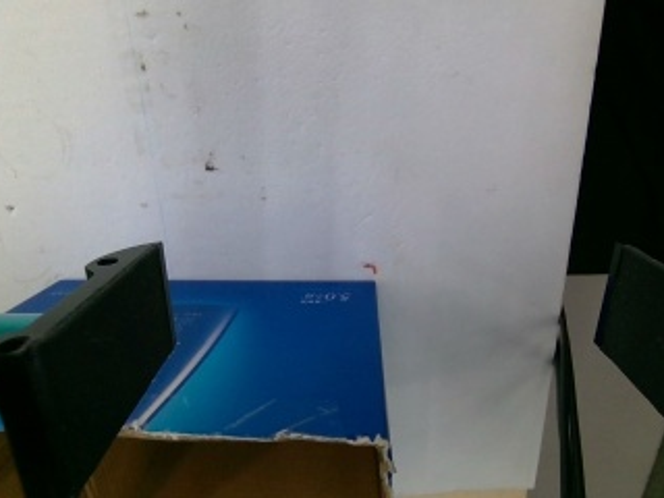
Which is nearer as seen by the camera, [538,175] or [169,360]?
[169,360]

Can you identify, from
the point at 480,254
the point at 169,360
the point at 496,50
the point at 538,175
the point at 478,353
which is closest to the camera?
the point at 169,360

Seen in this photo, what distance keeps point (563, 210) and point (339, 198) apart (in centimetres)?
16.2

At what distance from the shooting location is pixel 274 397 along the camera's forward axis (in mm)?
213

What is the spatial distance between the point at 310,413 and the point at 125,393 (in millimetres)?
133

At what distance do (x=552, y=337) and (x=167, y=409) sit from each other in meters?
0.29

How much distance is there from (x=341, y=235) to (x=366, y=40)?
13.3 cm

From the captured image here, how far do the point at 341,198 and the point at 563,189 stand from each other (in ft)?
0.52

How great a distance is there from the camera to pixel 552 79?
0.957 ft

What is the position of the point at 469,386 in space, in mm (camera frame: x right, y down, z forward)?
(116, 115, 373)

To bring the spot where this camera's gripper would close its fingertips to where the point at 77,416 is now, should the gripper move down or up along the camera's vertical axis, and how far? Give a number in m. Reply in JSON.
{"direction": "down", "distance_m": 0.017}

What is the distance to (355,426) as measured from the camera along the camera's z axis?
19.4cm

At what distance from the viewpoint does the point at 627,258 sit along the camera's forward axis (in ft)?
0.29

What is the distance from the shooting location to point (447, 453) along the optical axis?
39.7 cm

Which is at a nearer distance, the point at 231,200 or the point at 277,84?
the point at 277,84

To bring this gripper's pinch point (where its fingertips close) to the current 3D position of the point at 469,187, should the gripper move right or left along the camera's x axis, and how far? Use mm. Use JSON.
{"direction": "right", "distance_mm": 85}

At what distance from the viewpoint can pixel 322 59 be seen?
0.29 m

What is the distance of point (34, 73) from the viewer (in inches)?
11.97

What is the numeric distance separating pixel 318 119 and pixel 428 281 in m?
0.14

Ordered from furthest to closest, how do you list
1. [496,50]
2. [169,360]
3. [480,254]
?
1. [480,254]
2. [496,50]
3. [169,360]

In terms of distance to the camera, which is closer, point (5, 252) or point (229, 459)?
point (229, 459)

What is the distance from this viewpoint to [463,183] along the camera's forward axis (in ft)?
1.04

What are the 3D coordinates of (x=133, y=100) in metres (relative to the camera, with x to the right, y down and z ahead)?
(-0.134, -0.100, 0.307)

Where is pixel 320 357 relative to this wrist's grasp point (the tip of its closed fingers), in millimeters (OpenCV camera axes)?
(-19, 51, 131)

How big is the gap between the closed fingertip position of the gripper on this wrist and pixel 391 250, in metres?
0.22

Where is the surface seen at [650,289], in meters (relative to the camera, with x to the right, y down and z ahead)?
(0.061, 0.008, 0.083)

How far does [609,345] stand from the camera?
0.316 feet
